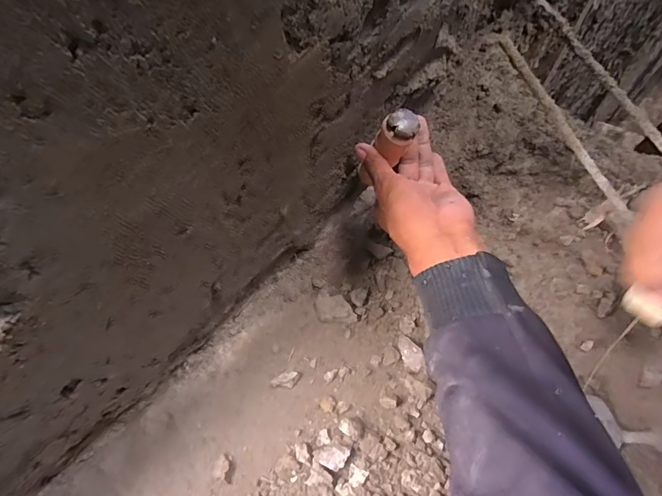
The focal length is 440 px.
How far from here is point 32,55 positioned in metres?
0.173

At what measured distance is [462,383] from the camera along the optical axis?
280 millimetres

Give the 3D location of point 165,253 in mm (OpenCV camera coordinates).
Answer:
(-120, 4, 320)

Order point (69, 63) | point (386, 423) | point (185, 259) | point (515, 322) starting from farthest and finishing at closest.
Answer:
point (386, 423)
point (185, 259)
point (515, 322)
point (69, 63)

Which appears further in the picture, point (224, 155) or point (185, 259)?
point (185, 259)

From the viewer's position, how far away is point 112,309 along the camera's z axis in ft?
1.050

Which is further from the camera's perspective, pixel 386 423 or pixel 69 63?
pixel 386 423

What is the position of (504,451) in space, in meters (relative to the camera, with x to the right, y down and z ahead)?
(0.098, 0.115, 0.250)

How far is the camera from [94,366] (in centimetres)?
35.9

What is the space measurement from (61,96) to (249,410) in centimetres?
37.4

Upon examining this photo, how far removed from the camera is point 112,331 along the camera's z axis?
0.336 metres

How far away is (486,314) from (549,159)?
0.312 m

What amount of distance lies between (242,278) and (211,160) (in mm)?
182

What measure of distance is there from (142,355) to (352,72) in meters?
0.314

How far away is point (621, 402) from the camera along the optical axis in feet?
1.495

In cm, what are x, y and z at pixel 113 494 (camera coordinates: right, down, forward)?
(-22.5, 25.5, 45.7)

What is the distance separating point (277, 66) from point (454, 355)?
219 millimetres

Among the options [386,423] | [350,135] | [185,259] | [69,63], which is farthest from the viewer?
[386,423]

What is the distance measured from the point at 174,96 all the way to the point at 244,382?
13.55 inches

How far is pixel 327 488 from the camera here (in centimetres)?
41.7

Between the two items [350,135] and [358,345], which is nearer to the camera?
[350,135]

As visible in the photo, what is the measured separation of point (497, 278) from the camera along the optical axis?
320mm

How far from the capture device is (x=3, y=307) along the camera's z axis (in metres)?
0.253
